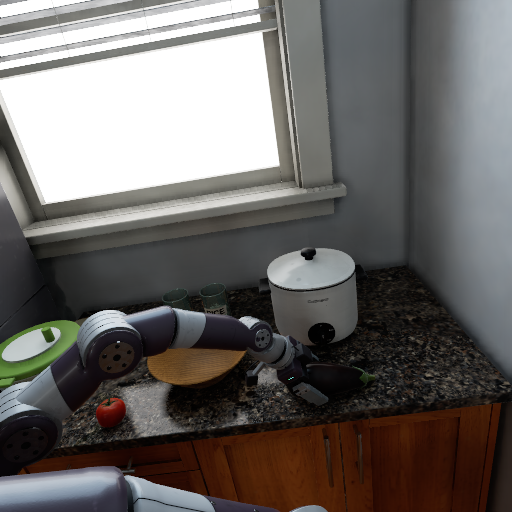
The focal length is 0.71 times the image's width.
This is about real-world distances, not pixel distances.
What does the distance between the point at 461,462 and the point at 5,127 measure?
1.695 metres

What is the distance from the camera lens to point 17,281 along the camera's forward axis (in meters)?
1.143

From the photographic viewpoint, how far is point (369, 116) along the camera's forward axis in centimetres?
114.3

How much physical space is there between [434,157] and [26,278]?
128.3 cm

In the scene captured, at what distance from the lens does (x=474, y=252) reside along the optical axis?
35.05 inches

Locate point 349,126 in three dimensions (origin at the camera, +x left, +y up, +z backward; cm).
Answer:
(-29.1, 40.3, -115.4)

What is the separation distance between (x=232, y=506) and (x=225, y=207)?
0.989 m

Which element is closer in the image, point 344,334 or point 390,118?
point 344,334

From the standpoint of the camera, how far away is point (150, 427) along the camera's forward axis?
852 millimetres

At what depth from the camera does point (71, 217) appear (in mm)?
1373

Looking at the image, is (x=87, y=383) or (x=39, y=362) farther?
(x=39, y=362)

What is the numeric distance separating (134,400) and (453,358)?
0.795 metres

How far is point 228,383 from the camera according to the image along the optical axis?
942 millimetres

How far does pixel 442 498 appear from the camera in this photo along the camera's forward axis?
1001mm

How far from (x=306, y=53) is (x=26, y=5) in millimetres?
1408

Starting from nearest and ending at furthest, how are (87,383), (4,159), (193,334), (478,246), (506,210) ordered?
(87,383) < (193,334) < (506,210) < (478,246) < (4,159)

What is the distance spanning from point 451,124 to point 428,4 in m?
0.314

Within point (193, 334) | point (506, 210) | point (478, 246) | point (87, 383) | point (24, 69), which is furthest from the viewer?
point (24, 69)

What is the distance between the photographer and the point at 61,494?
192mm

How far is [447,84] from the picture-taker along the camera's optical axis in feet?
2.948

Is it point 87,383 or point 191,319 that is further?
point 191,319

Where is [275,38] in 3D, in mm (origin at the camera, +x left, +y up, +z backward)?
(-61, 678, -1157)

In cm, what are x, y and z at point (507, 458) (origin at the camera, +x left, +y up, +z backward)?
(-59.7, -48.1, -88.1)
